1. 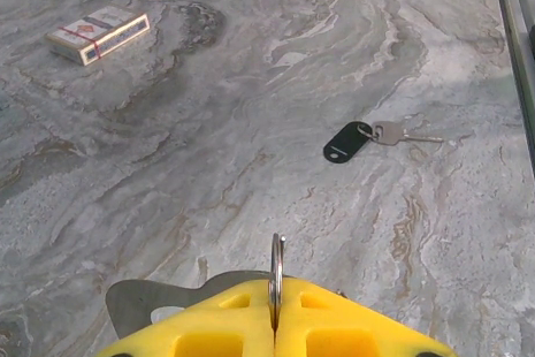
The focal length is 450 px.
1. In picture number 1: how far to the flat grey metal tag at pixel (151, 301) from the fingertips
About 0.18 m straight-line.
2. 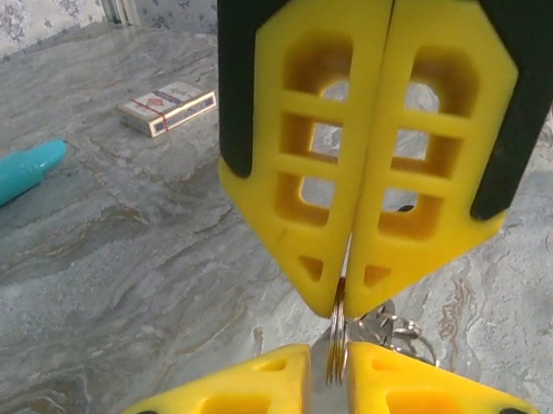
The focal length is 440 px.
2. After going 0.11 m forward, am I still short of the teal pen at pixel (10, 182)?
Yes
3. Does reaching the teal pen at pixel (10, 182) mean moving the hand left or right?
That's left.
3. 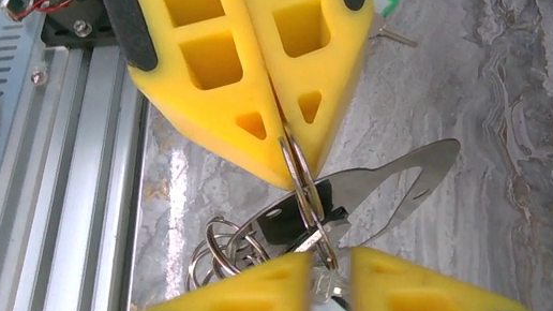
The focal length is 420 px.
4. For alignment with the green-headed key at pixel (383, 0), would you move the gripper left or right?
I'm going with right.
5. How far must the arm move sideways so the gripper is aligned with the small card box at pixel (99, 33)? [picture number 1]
Close to 0.17 m left.
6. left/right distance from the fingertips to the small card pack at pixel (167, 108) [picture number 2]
Probably 0.17 m left.
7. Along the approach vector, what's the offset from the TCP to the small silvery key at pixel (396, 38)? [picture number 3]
It's 0.27 m.
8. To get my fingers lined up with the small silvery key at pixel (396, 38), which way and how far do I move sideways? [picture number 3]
That's 0.06 m right.
